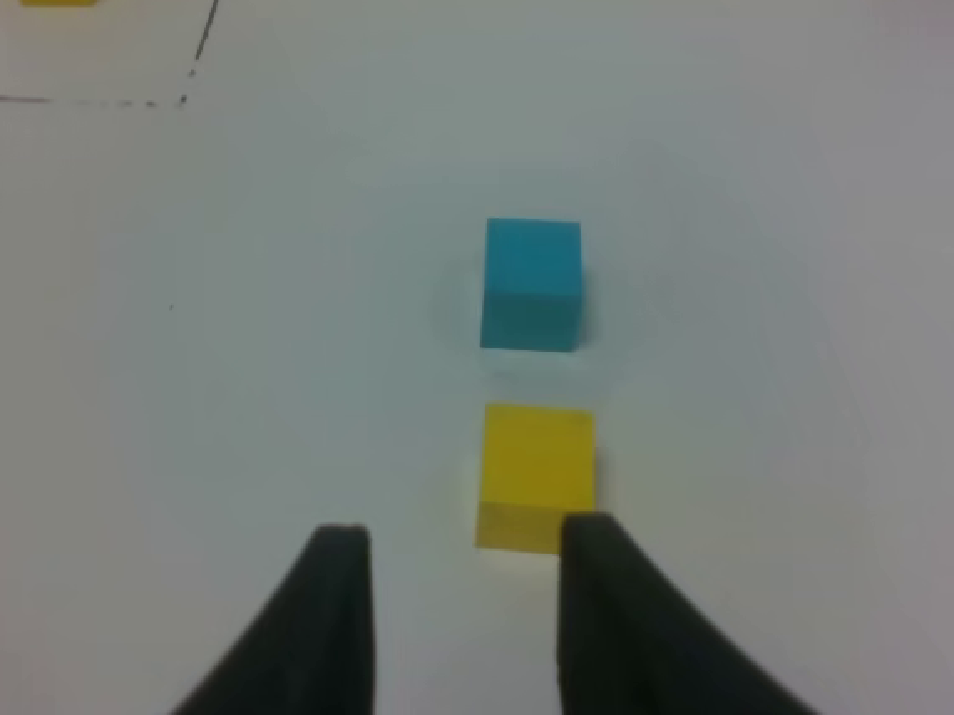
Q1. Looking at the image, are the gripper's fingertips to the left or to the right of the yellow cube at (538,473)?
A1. left

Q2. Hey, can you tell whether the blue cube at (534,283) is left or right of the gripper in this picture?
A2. right

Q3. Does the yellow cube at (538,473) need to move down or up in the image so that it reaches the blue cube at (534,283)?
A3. up

